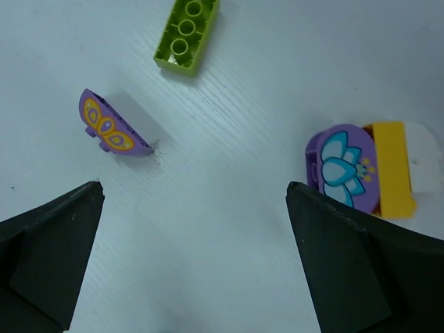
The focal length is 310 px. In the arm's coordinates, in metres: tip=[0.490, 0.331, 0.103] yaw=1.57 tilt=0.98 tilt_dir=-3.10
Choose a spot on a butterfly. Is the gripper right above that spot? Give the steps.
Butterfly: at (111, 126)
Going straight down, the gripper lands at: (203, 186)
Offset right in the picture ≈ -0.064 m
Offset up in the picture ≈ 0.044 m
Picture right, in the arm's axes = (cos(yaw), sin(yaw)) = (cos(1.57), sin(1.57)) = (0.001, 1.000)
Picture up, in the arm's axes = (-sin(yaw), cos(yaw)) = (-1.000, 0.001)
Move = offset right * picture right + offset up * picture up = -0.064 * (0.001, 1.000) + 0.044 * (-1.000, 0.001) = (-0.044, -0.064) m
Goal = tip + move = (0.490, 0.331) + (-0.044, -0.064) = (0.446, 0.267) m
Distance to move = sqrt((-0.044)^2 + (-0.064)^2) = 0.078 m
Lined up (within 0.02 m)? 0.078 >= 0.02, so no
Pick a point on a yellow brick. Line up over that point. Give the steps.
Yellow brick: at (393, 170)
Going straight down, the gripper lands at: (203, 186)
Offset right in the picture ≈ 0.125 m
Offset up in the picture ≈ 0.010 m
Picture right, in the arm's axes = (cos(yaw), sin(yaw)) = (cos(1.57), sin(1.57)) = (0.001, 1.000)
Picture up, in the arm's axes = (-sin(yaw), cos(yaw)) = (-1.000, 0.001)
Move = offset right * picture right + offset up * picture up = 0.125 * (0.001, 1.000) + 0.010 * (-1.000, 0.001) = (-0.010, 0.125) m
Goal = tip + move = (0.490, 0.331) + (-0.010, 0.125) = (0.480, 0.456) m
Distance to move = sqrt((-0.010)^2 + 0.125^2) = 0.125 m
Lined up already (within 0.02 m)? 0.125 >= 0.02, so no
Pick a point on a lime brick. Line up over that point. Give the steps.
Lime brick: at (188, 28)
Going straight down, the gripper lands at: (203, 186)
Offset right in the picture ≈ -0.009 m
Offset up in the picture ≈ 0.123 m
Picture right, in the arm's axes = (cos(yaw), sin(yaw)) = (cos(1.57), sin(1.57)) = (0.001, 1.000)
Picture up, in the arm's axes = (-sin(yaw), cos(yaw)) = (-1.000, 0.001)
Move = offset right * picture right + offset up * picture up = -0.009 * (0.001, 1.000) + 0.123 * (-1.000, 0.001) = (-0.123, -0.009) m
Goal = tip + move = (0.490, 0.331) + (-0.123, -0.009) = (0.367, 0.322) m
Distance to move = sqrt((-0.123)^2 + (-0.009)^2) = 0.123 m
Lined up already (within 0.02 m)? 0.123 >= 0.02, so no
